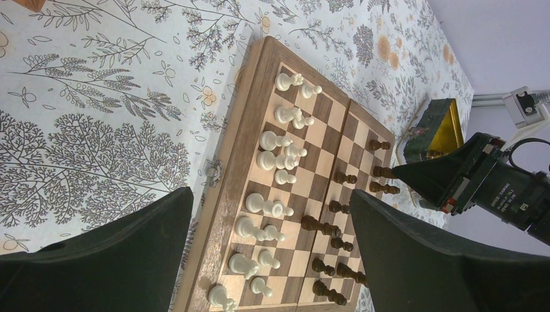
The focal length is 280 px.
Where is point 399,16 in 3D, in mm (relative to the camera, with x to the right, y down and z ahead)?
(220, -254, 493)

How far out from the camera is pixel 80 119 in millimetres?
200

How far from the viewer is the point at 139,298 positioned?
0.301 ft

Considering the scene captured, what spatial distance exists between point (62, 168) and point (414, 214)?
0.61m

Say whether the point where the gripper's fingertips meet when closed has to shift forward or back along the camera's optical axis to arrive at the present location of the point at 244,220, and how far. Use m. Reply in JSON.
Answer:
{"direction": "forward", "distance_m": 0.117}

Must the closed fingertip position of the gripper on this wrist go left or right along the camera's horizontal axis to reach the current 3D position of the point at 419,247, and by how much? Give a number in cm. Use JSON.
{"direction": "right", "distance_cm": 4.3}

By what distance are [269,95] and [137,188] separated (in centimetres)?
14.7

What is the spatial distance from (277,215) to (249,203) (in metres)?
0.04

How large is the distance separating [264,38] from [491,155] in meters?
0.27

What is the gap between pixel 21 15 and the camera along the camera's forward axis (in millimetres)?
176

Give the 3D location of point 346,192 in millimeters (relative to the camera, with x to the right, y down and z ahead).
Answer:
(94, 45, 378)

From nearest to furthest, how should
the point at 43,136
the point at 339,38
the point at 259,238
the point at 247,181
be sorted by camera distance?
the point at 43,136 → the point at 259,238 → the point at 247,181 → the point at 339,38

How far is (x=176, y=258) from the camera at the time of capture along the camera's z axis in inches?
4.91

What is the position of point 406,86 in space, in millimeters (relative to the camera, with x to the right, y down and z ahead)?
(248, -138, 529)

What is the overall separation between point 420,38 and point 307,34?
1.113ft

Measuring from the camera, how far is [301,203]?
0.32 metres

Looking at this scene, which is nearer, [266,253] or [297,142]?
[266,253]

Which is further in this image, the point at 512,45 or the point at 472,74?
the point at 472,74

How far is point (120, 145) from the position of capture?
0.715 feet

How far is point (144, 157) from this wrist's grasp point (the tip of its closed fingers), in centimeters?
13.6

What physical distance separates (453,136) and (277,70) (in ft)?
1.65

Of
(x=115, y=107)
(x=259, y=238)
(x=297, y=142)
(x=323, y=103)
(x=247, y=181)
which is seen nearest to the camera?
(x=115, y=107)

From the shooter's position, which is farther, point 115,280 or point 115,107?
point 115,107

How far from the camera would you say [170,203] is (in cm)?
11.8

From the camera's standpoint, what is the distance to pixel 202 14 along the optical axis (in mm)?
254

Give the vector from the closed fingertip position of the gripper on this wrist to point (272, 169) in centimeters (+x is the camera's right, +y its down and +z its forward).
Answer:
(-0.2, -0.8, 14.0)

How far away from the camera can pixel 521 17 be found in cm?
55.0
